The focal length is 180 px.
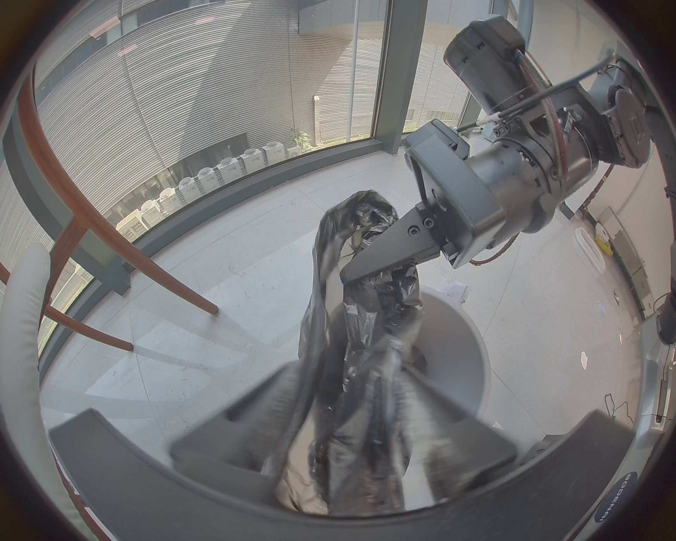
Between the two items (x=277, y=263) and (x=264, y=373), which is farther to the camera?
(x=277, y=263)

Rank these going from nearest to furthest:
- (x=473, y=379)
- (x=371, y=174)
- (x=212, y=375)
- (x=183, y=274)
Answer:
(x=473, y=379), (x=212, y=375), (x=183, y=274), (x=371, y=174)

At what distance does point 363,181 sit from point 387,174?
0.141 m

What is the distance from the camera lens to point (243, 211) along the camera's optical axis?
63.7 centimetres

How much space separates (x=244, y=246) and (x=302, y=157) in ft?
1.705

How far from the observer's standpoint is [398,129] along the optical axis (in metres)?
0.761

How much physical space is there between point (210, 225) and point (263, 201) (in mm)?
230

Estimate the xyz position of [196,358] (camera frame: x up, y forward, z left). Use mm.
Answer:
(-223, 361, 359)

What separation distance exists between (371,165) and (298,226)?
1.777 feet

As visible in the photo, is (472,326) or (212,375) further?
(212,375)

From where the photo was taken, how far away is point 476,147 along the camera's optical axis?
115.3 centimetres

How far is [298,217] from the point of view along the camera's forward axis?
2.057ft

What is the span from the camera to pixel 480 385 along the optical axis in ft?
0.535

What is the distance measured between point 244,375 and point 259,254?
34.7cm

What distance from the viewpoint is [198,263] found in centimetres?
50.5

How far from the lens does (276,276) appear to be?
507 mm

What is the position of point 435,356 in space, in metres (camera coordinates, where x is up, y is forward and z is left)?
(-0.127, 0.233, -0.143)

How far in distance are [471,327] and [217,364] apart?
1.700 ft

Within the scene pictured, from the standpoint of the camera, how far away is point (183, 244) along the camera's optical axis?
0.538m

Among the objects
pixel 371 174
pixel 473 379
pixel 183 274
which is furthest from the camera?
pixel 371 174

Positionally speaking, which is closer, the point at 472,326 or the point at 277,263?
the point at 472,326

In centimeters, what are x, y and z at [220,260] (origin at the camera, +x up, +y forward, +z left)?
(3.3, 51.9, 37.4)

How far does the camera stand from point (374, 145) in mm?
872
